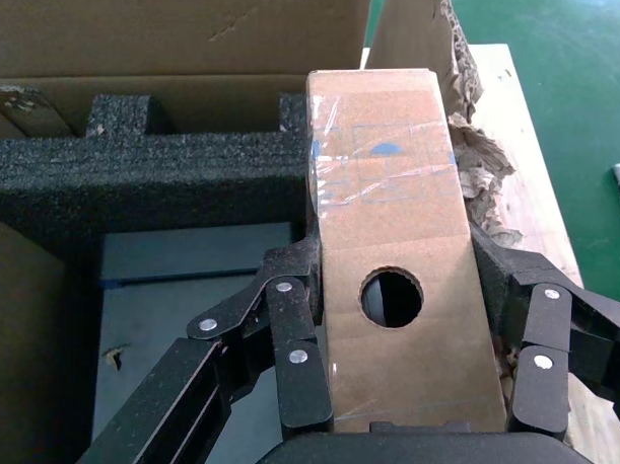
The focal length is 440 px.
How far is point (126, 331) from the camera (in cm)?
37.3
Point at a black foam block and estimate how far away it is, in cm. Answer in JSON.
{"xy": [136, 177], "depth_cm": 31.8}
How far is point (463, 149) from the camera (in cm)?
19.5
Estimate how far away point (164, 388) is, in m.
0.086
